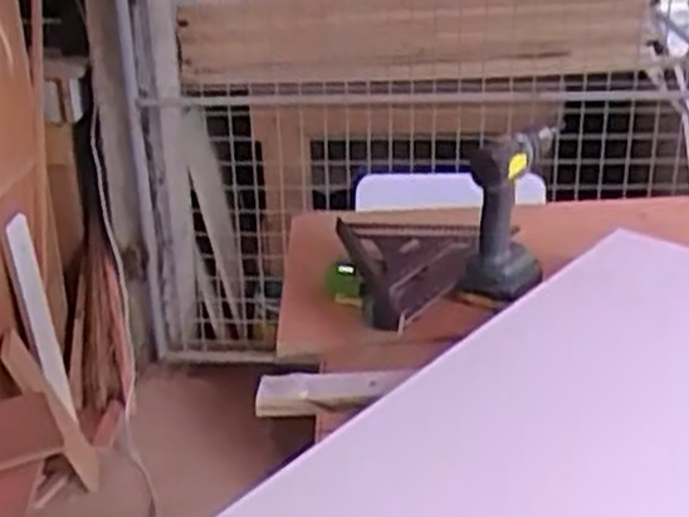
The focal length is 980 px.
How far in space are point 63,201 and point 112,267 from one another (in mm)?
215

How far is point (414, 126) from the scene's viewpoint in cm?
233.6

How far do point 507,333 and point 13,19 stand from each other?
1217mm

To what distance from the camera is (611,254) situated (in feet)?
4.454

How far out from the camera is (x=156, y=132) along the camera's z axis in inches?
91.65

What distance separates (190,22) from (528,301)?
148.7 cm

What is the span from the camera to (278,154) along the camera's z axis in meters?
2.392

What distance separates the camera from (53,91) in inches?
88.96

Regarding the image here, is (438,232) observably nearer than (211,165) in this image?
Yes

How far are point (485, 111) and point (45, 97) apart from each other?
103.9 centimetres

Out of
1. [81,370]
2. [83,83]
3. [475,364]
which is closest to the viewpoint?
[475,364]

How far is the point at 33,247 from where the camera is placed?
85.16 inches

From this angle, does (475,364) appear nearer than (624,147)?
Yes

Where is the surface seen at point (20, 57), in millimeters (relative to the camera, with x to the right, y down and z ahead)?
(-658, -409, 1992)

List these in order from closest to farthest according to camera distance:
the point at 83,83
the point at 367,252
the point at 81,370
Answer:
1. the point at 367,252
2. the point at 83,83
3. the point at 81,370

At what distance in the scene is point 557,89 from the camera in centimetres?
235.2

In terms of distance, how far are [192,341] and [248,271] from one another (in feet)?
0.802

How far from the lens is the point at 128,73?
2.220 metres

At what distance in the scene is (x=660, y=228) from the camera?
63.89 inches

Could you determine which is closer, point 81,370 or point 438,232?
point 438,232

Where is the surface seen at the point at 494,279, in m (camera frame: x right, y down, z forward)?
(0.200, 0.029, 1.319)

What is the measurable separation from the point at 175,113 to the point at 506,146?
122.4 centimetres

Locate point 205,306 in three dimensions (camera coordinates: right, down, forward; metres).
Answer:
(-0.371, 0.128, 2.622)
